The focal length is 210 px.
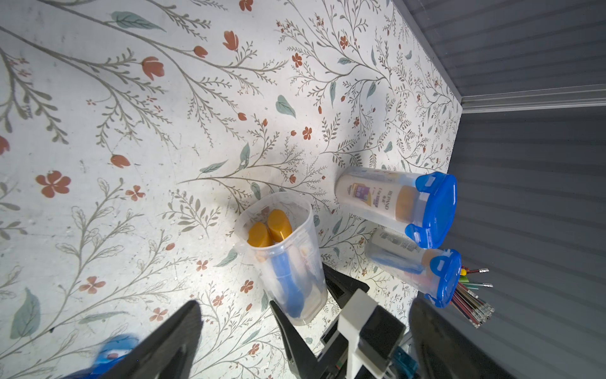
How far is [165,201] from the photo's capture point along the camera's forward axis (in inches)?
7.56

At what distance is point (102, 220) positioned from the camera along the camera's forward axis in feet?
0.548

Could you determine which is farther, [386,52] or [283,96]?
[386,52]

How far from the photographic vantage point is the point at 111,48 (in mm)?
153

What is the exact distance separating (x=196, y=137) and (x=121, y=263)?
12.0cm

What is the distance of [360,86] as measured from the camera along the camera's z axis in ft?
1.095

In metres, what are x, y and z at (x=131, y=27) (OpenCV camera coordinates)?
(-0.126, -0.113, 0.157)

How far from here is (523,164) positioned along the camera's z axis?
1.946 ft

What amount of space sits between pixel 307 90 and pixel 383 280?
1.487 feet

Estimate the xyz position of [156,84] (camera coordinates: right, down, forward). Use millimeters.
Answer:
(-119, -80, 173)

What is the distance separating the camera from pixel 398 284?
0.586 meters

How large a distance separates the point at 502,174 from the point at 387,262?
19.92 inches

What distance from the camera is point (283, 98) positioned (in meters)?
0.250

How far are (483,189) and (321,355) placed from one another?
713 mm

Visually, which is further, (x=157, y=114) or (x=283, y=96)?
(x=283, y=96)

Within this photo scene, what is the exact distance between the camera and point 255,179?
246mm

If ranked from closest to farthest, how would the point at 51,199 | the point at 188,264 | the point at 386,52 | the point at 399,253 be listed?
the point at 51,199, the point at 188,264, the point at 386,52, the point at 399,253
